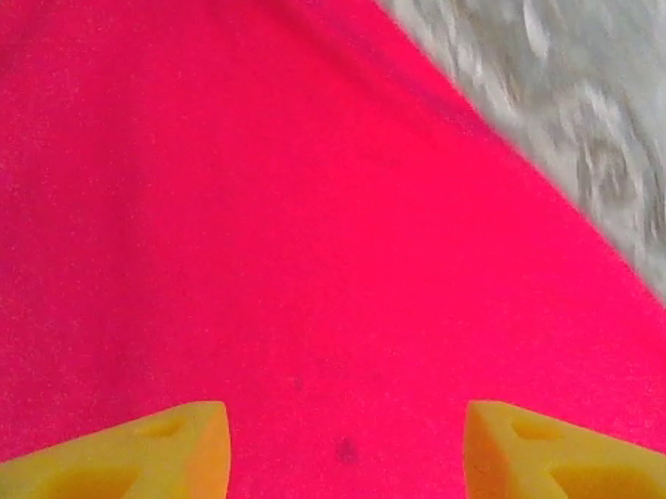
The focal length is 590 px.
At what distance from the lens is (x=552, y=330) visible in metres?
0.319

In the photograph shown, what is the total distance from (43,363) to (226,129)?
10.6 centimetres

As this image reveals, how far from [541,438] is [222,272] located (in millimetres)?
169

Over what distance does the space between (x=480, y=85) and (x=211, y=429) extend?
23.7 centimetres

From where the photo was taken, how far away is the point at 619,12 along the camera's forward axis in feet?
1.036

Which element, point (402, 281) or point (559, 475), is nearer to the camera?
point (559, 475)

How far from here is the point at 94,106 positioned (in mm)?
200

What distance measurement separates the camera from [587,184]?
0.323 metres

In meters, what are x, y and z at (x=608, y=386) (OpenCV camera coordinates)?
(0.164, 0.082, 0.349)

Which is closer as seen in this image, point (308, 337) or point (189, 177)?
point (189, 177)

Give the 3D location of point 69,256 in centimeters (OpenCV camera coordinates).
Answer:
(-9.2, 0.2, 20.4)

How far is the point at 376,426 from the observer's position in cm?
27.4

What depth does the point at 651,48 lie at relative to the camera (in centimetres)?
33.3

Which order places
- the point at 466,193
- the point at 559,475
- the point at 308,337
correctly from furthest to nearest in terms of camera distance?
1. the point at 466,193
2. the point at 308,337
3. the point at 559,475

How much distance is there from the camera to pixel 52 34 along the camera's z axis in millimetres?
191

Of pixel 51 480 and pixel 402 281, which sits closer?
pixel 51 480

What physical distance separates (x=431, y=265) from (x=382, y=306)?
3.2cm

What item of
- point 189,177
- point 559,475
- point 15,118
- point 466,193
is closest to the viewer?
point 559,475

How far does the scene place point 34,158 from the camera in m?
0.194

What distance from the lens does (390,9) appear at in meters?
0.249

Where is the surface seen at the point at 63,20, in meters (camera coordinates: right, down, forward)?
(-0.091, -0.077, 0.191)

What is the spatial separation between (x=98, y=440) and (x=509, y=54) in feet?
0.873

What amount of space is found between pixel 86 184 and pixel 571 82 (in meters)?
0.246
